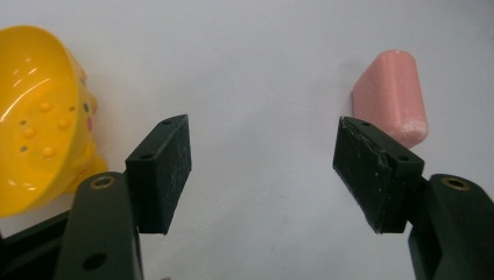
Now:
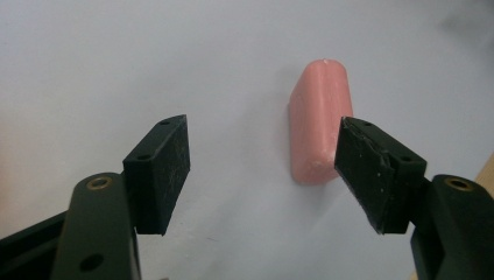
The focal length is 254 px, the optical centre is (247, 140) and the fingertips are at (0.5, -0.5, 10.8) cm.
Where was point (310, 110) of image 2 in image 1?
[382, 90]
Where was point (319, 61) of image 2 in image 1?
[391, 51]
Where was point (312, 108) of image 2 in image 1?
[385, 89]
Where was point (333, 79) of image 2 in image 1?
[404, 67]
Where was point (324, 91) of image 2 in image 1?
[396, 76]
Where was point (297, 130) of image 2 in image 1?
[364, 110]
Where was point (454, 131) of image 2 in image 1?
out of view
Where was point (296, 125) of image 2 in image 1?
[363, 107]
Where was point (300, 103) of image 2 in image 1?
[370, 86]
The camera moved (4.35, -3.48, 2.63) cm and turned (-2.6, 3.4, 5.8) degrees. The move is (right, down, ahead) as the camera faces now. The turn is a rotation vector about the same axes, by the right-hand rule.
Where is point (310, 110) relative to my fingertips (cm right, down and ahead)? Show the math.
Same point in image 1: (382, 90)
Lens distortion: small
Without the rotation = (382, 90) rotated by (2.6, -3.4, -5.8) degrees = (358, 67)
Parallax in x = 358 - 310 = 48 px
Pixels from centre = 358 - 247 = 111 px
Depth = (focal length · move right - pixels from centre · move ahead) / parallax = (254 · 4.35 - 111 · 2.63) / 48 = (1104.9 - 291.93) / 48 = 812.97 / 48 = 16.9 cm
Right of the camera = (x - centre x) · depth / focal length = (310 - 247) · 16.9 / 254 = 4.2 cm
Down from the camera = (y - centre y) · depth / focal length = (110 - 140) · 16.9 / 254 = -2.0 cm
Offset = (right, down, depth) - fingertips = (4.2, -2.0, 16.9) - (0.5, -0.5, 10.8) = (3.7, -1.5, 6.1) cm
If I closed now, would that point be between the fingertips? no
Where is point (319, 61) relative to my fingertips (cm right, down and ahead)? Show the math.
Same point in image 1: (391, 51)
Lens distortion: small
Without the rotation = (391, 51) rotated by (2.6, -3.4, -5.8) degrees = (364, 27)
Parallax in x = 364 - 319 = 45 px
Pixels from centre = 364 - 247 = 117 px
Depth = (focal length · move right - pixels from centre · move ahead) / parallax = (254 · 4.35 - 117 · 2.63) / 45 = (1104.9 - 307.71) / 45 = 797.19 / 45 = 17.7 cm
Right of the camera = (x - centre x) · depth / focal length = (319 - 247) · 17.7 / 254 = 5.0 cm
Down from the camera = (y - centre y) · depth / focal length = (61 - 140) · 17.7 / 254 = -5.5 cm
Offset = (right, down, depth) - fingertips = (5.0, -5.5, 17.7) - (0.5, -0.5, 10.8) = (4.5, -5.0, 6.9) cm
If I closed now, would that point be between the fingertips? no
